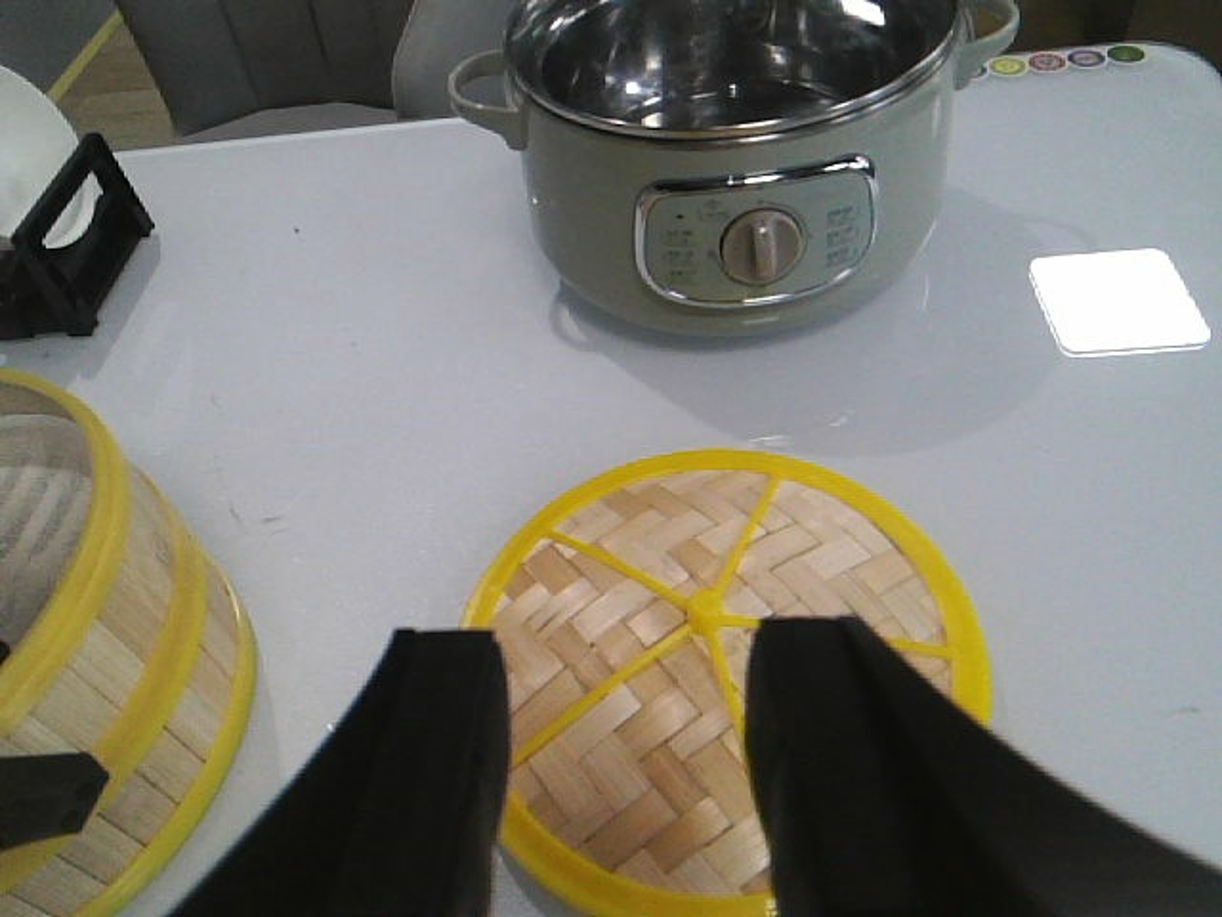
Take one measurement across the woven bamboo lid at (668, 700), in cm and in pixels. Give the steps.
Real size ~ 22.2 cm
Opposite edges: (508, 848), (884, 502)
Size in the image = sqrt((884 - 508)**2 + (848 - 502)**2) = 511 px
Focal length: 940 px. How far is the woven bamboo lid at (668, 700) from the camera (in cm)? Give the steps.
Depth = focal length * real size / size in the image = 940 * 22.2 / 511 = 40.8 cm
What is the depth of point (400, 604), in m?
0.455
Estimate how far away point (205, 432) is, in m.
0.550
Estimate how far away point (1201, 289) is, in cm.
53.4
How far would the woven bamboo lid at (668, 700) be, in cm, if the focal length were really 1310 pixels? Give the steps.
Depth = focal length * real size / size in the image = 1310 * 22.2 / 511 = 56.9 cm
